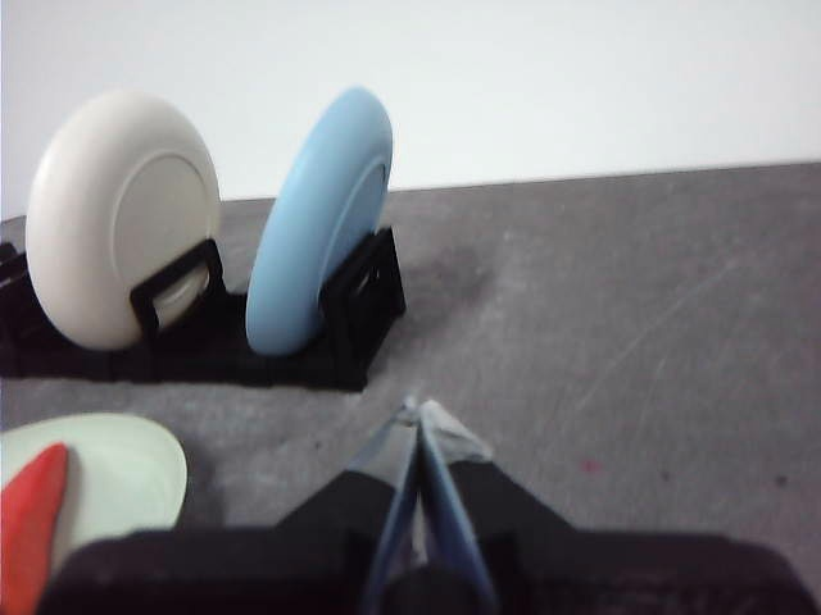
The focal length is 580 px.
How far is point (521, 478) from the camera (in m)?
0.310
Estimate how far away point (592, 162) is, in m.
0.726
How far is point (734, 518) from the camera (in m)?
0.271
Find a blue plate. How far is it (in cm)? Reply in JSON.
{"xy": [331, 195], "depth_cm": 32.5}
